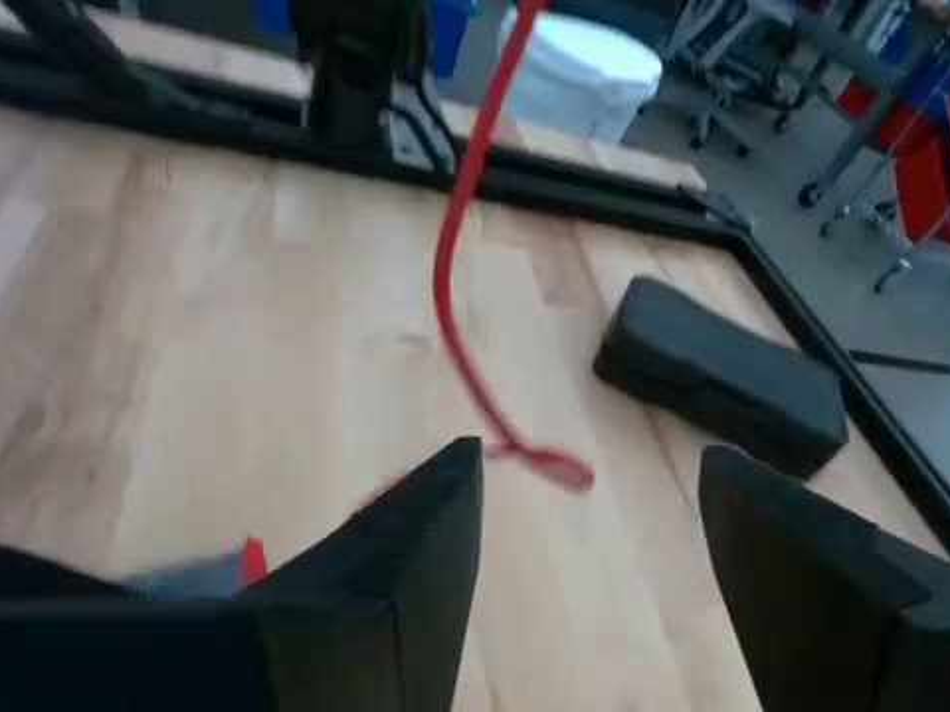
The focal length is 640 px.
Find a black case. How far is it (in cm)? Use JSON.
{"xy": [683, 358], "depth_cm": 38.1}
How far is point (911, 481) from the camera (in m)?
0.42
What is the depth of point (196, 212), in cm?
38.2
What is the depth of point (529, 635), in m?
0.26
